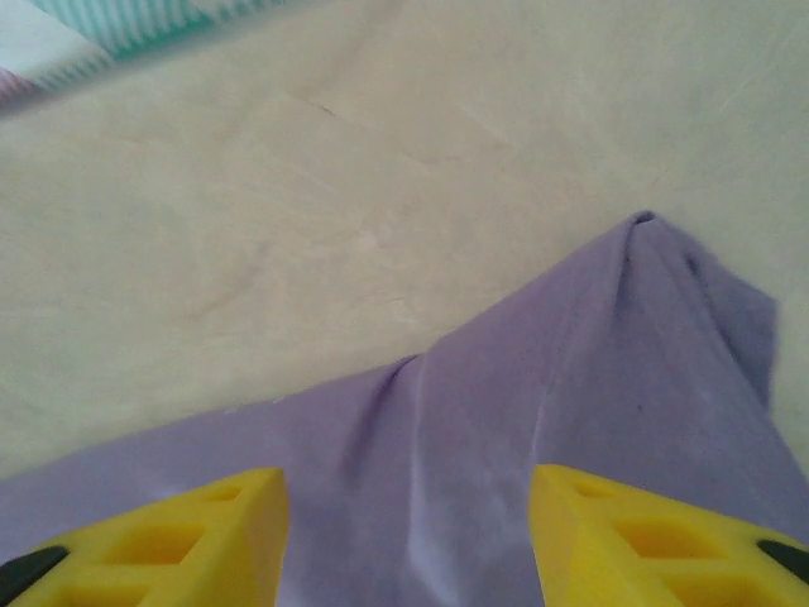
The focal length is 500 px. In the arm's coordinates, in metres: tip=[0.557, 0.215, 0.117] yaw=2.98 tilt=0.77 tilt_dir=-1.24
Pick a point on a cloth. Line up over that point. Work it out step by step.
Cloth: at (622, 367)
Where the gripper would land: (506, 453)
Gap right in the image ≈ 0.038 m
Gap up in the image ≈ 0.027 m
Image right, in the arm's axes = (cos(yaw), sin(yaw)) = (cos(2.98), sin(2.98)) = (-0.987, 0.161)
Image up, in the arm's axes = (-sin(yaw), cos(yaw)) = (-0.161, -0.987)
Move = gap right * image right + gap up * image up = 0.038 * (-0.987, 0.161) + 0.027 * (-0.161, -0.987) = (-0.042, -0.021) m
New position = tip + move = (0.557, 0.215) + (-0.042, -0.021) = (0.515, 0.194) m
Distance to move = sqrt((-0.042)^2 + (-0.021)^2) = 0.047 m
Lined up to begin with (within 0.02 m)? 0.047 >= 0.02, so no
